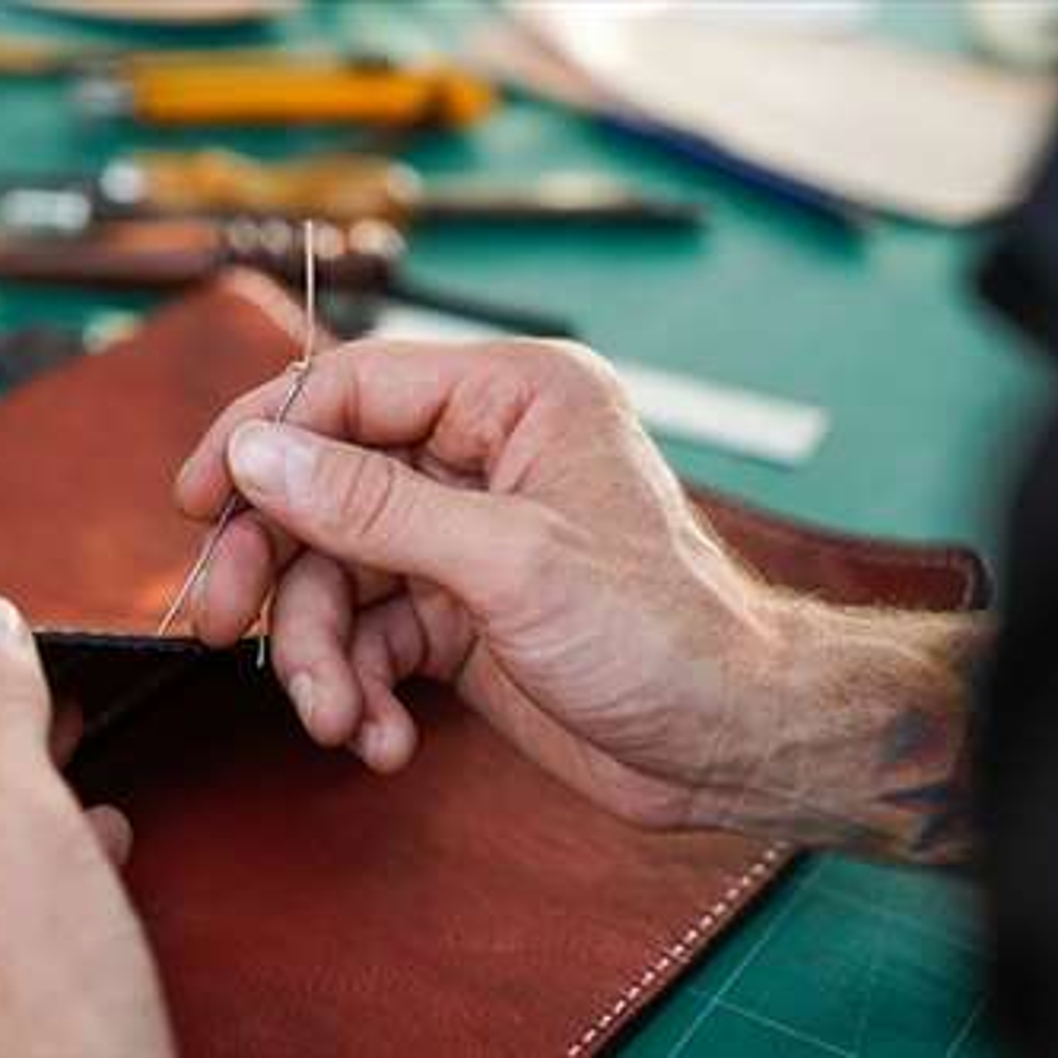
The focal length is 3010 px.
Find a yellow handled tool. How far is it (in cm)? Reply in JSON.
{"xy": [287, 90], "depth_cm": 82.0}
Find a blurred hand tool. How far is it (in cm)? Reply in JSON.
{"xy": [316, 195], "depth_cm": 76.8}
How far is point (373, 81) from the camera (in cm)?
82.1
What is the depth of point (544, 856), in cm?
58.3
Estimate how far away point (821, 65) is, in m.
0.871
